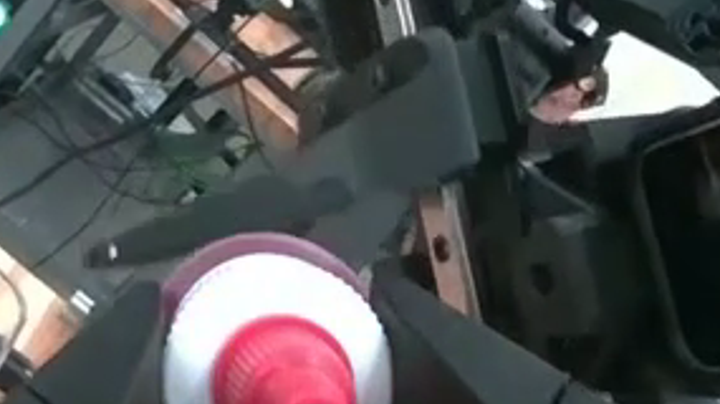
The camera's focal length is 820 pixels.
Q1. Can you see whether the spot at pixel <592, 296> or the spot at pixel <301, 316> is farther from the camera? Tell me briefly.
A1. I'd go with the spot at pixel <592, 296>.

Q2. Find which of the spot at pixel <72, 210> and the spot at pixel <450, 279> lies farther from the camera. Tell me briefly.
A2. The spot at pixel <72, 210>, I'd say.

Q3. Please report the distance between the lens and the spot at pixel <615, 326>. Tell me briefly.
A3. 17.4 centimeters or so.

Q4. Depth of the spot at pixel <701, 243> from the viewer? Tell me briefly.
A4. It's roughly 16.6 centimeters from the lens.

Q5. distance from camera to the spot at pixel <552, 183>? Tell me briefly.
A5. Around 18.3 centimeters.

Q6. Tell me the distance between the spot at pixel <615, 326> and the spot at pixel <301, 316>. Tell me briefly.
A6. About 10.1 centimeters apart.

